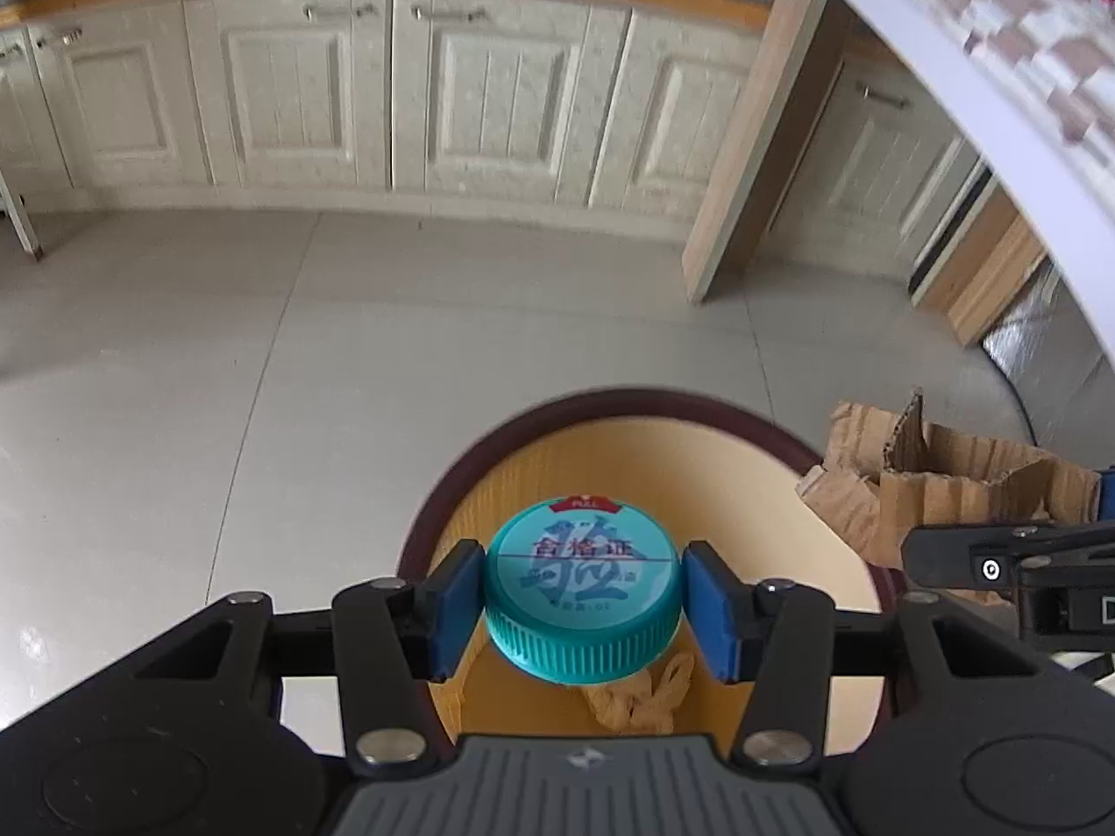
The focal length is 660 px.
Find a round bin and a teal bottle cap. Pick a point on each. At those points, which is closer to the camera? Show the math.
Round bin: pixel (695, 462), depth ≈ 37.5 cm
Teal bottle cap: pixel (583, 581), depth ≈ 13.5 cm
Comparison: 13.5 < 37.5
Closer to the camera: teal bottle cap
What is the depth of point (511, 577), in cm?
13.7
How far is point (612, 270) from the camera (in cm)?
113.7
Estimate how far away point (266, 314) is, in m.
0.955
